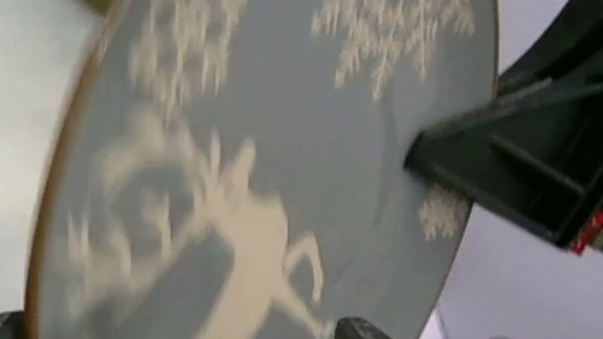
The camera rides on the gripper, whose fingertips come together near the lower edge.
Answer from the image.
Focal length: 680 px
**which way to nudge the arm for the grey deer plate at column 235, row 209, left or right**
right

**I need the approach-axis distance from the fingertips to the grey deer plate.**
3.8cm

